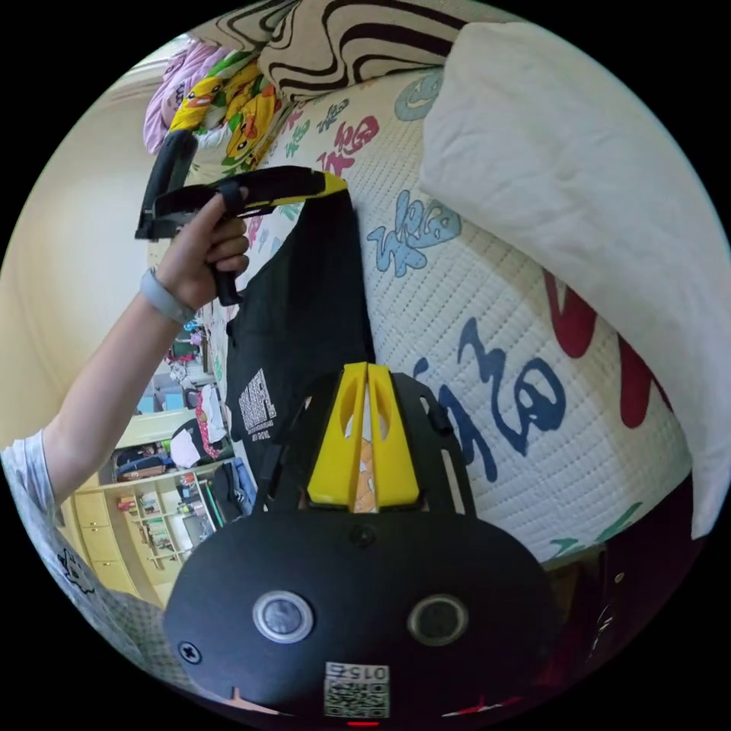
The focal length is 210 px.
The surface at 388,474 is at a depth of 64 millimetres.
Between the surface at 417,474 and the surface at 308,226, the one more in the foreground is the surface at 417,474.
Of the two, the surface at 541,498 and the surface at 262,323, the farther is the surface at 262,323.
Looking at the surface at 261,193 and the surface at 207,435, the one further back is the surface at 207,435.
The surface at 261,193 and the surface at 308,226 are 82 millimetres apart.
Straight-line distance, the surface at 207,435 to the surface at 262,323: 1559 millimetres.
